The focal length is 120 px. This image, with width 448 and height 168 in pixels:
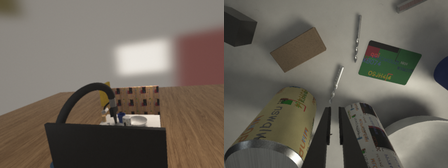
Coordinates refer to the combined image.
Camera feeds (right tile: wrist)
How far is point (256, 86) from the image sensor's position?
0.631 feet

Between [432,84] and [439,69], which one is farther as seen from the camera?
[432,84]

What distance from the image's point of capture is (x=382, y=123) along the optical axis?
0.236 m

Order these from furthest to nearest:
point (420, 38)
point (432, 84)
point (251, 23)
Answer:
1. point (432, 84)
2. point (420, 38)
3. point (251, 23)

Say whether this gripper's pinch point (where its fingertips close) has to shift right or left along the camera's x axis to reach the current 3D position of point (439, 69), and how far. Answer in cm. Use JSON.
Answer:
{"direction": "right", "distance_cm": 16.1}

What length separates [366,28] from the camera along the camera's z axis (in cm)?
16.1

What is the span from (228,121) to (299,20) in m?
0.228

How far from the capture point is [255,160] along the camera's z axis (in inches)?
4.04

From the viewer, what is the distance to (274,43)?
0.165m

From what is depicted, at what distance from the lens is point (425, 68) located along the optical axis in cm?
18.9

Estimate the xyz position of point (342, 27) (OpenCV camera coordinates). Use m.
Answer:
(0.009, -0.077, 0.159)

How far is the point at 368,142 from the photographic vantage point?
0.442 feet

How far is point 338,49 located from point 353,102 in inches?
3.81

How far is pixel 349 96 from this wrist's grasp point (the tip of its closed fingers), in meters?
0.090

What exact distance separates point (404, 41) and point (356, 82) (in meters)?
0.091

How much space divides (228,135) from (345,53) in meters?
0.283

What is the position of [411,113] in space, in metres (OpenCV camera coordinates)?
(0.148, 0.057, 0.227)

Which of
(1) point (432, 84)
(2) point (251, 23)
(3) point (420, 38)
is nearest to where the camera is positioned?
(2) point (251, 23)

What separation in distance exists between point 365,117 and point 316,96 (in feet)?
0.288

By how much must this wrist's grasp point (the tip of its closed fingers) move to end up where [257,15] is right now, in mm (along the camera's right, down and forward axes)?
(-100, -115, 30)

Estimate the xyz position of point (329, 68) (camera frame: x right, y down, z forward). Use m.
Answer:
(-0.011, -0.025, 0.183)

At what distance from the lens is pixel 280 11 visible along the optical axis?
14.9cm

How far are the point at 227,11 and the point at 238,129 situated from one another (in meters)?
0.211

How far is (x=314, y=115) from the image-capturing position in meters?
0.178

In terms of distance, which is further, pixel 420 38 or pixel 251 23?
pixel 420 38
